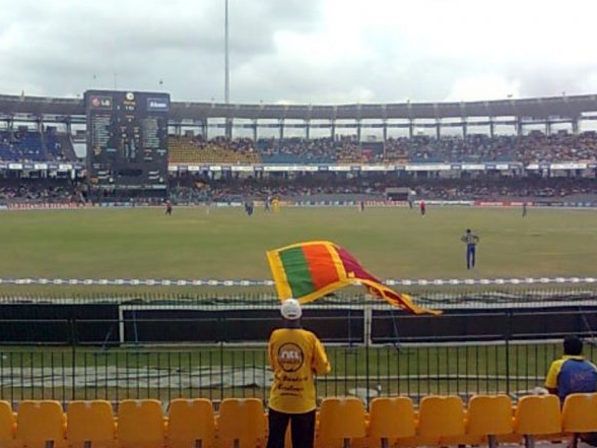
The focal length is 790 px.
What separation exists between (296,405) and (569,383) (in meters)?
3.38

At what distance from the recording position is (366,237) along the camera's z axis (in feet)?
136

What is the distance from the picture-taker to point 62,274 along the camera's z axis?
87.7 feet

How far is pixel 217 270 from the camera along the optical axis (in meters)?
27.7

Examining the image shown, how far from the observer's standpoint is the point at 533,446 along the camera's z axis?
28.6 feet

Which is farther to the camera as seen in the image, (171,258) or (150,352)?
(171,258)

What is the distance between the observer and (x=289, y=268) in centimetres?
918

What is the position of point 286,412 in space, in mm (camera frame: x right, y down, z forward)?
(-111, 1790, 7488)

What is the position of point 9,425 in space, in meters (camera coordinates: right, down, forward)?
(-3.02, 2.10, 8.19)

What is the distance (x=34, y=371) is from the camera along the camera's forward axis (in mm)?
13564

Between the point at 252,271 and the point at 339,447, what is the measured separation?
1883 centimetres

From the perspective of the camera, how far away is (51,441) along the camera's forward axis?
8220 millimetres

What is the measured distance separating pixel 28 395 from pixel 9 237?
32704mm

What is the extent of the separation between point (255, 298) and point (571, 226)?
36.1 meters

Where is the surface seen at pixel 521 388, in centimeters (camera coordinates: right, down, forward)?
(359, 265, 1283)

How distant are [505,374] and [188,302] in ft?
24.5

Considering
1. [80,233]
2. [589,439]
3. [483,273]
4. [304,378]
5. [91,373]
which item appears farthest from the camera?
[80,233]

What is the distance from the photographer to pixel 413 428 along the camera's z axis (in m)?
8.42

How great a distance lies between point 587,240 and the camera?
40212 millimetres

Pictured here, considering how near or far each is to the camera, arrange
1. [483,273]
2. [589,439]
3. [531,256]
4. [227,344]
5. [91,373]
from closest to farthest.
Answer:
[589,439]
[91,373]
[227,344]
[483,273]
[531,256]

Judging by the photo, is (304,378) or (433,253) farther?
(433,253)

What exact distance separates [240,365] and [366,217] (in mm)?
47428

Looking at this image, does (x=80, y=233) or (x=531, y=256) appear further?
(x=80, y=233)
